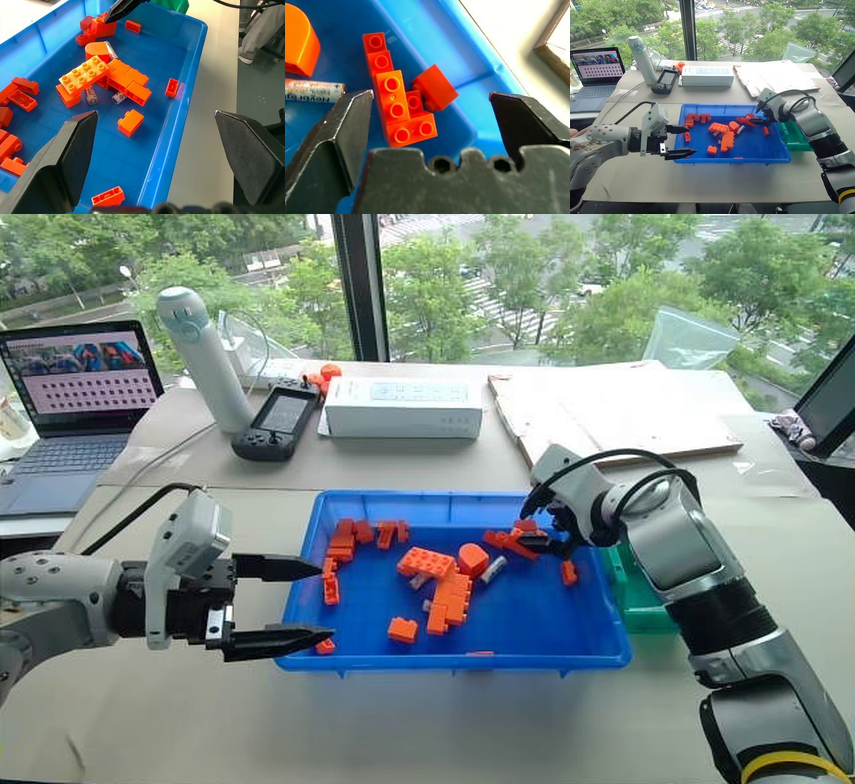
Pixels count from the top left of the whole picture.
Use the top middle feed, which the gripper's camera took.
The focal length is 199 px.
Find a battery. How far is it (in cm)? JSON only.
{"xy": [302, 90], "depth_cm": 13.6}
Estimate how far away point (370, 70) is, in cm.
13.8
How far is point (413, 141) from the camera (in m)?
0.122
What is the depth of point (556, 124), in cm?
6.4
